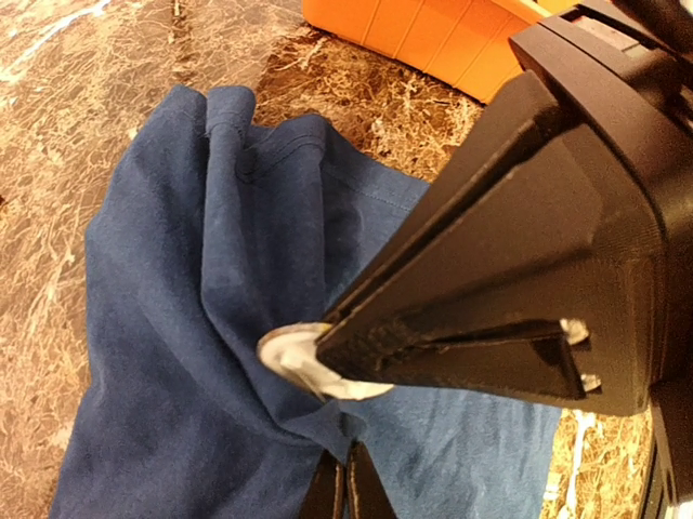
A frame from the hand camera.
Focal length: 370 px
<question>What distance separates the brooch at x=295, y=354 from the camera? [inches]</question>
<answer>3.9 in</answer>
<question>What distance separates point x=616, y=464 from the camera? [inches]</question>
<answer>7.2 in</answer>
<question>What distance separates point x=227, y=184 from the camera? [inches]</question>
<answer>5.8 in</answer>
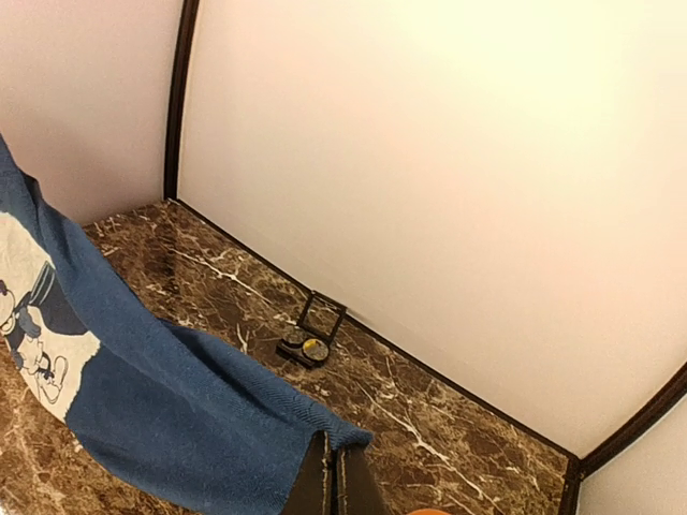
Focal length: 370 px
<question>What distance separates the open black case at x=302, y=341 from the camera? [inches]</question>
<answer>24.0 in</answer>
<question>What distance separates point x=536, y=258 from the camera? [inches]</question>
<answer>19.6 in</answer>
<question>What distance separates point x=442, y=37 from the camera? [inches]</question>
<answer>18.1 in</answer>
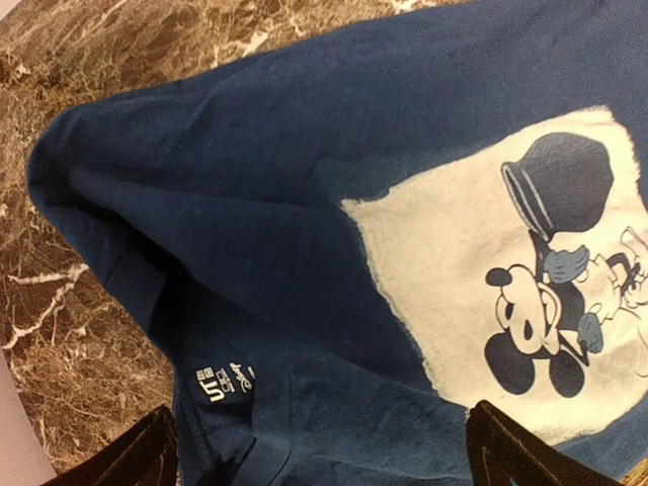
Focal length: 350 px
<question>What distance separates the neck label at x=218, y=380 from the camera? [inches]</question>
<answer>7.1 in</answer>
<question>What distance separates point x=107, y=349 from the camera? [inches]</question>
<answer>7.7 in</answer>
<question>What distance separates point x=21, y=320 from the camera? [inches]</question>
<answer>8.2 in</answer>
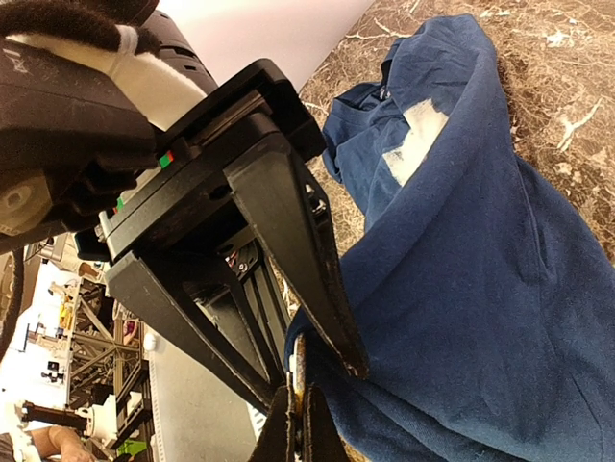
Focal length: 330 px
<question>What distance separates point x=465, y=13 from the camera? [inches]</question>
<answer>13.2 in</answer>
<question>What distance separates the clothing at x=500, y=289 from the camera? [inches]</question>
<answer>7.0 in</answer>
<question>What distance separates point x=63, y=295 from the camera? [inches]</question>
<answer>115.3 in</answer>
